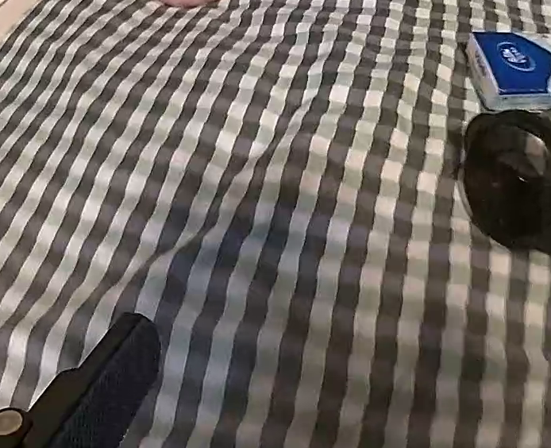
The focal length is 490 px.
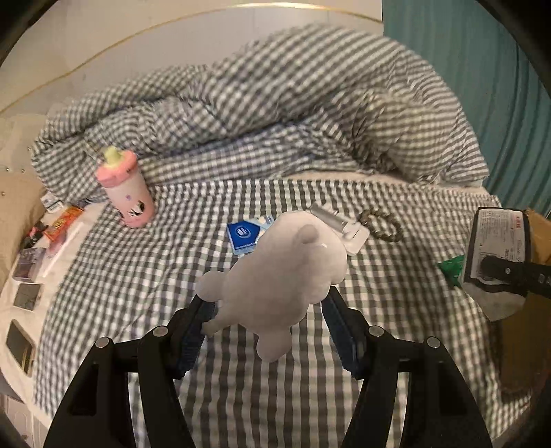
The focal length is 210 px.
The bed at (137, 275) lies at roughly 28.4cm from the camera.
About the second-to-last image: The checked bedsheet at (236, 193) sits 23.6cm from the camera.
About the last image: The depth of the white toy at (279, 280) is 9.6cm.
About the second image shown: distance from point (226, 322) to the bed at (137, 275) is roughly 25.7cm
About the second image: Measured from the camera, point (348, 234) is 30.8cm away.
